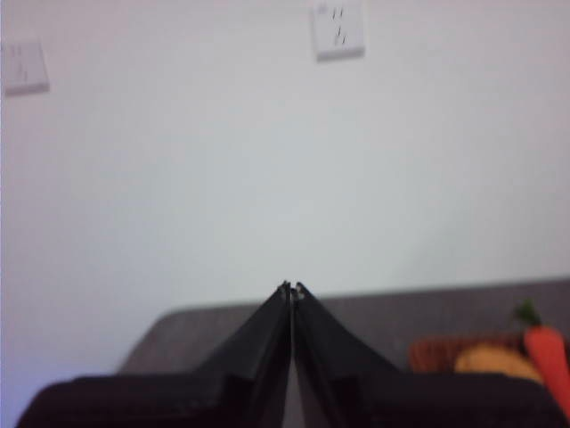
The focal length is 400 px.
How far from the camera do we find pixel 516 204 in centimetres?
77.4

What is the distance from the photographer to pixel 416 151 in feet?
2.475

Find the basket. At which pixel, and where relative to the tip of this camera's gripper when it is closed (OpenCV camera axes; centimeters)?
(441, 352), offset (19.0, 14.8, 38.3)

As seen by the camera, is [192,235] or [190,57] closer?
[190,57]

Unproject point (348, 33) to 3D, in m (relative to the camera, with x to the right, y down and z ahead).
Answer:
(0.100, -0.318, 0.714)

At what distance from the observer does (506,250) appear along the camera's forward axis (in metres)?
0.797

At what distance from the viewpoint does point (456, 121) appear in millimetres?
742

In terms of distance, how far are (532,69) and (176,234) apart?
0.722 metres

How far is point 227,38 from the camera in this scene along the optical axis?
0.720 meters

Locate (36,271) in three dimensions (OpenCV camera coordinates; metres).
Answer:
(-0.511, 0.114, 0.813)

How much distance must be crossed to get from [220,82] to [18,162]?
16.39 inches

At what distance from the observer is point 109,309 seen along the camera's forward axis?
0.827 metres

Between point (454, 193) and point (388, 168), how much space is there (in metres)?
0.136

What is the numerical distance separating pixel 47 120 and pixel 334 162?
0.539m

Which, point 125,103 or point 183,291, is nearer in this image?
point 125,103

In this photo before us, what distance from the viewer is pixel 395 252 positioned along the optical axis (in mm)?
798

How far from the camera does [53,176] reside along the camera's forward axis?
776mm
